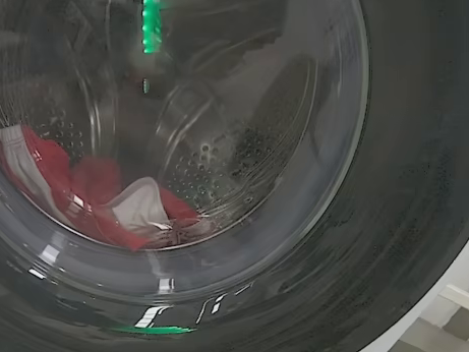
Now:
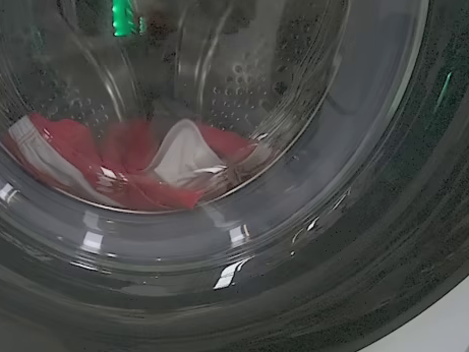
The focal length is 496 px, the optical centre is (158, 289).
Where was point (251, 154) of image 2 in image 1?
[194, 224]
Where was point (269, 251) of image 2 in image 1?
[186, 306]
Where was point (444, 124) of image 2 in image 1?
[339, 255]
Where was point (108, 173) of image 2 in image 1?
[78, 201]
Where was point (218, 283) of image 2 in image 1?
[141, 319]
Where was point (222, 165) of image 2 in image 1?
[168, 225]
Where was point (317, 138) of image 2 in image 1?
[249, 231]
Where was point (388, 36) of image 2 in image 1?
[321, 177]
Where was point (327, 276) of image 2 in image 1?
[224, 340]
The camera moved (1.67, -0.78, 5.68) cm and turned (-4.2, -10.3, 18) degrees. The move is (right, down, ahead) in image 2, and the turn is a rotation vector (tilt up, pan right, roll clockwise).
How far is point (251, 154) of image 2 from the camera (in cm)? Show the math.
Same point in image 1: (194, 224)
Lens distortion: small
Corrected for the turn = (194, 224) rotated by (4.2, 10.3, -18) degrees = (257, 162)
Parallax in y = 162 - 154 = 8 px, too small to triangulate
Estimated depth ≈ 38.0 cm
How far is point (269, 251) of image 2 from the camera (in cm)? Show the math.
Same point in image 1: (186, 306)
Lens distortion: small
Corrected for the turn = (186, 306) rotated by (4.2, 10.3, -18) degrees = (274, 246)
Parallax in x = 274 - 269 = 5 px, too small to triangulate
Estimated depth ≈ 32.9 cm
